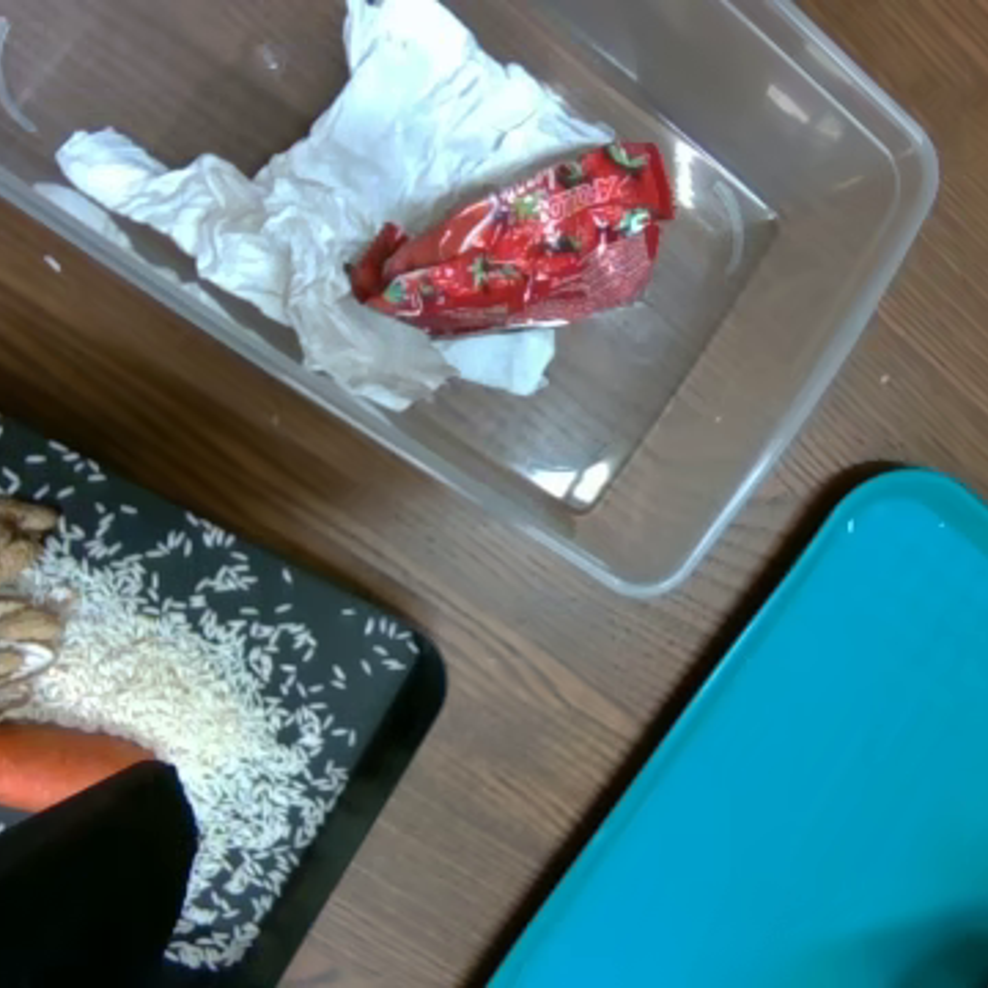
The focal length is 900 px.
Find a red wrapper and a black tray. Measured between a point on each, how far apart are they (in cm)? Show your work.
Red wrapper: at (539, 259), depth ≈ 30.8 cm
Black tray: at (385, 703), depth ≈ 36.9 cm
Difference across the image ≈ 18.1 cm
Depth difference = 36.9 − 30.8 = 6.1 cm
Distance = √(difference across the image² + depth difference²) = √(18.1² + 6.1²) = 19.1 cm
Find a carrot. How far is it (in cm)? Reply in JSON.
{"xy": [20, 767], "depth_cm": 32.0}
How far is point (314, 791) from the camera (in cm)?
36.4
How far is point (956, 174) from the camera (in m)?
0.408
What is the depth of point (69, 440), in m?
0.331
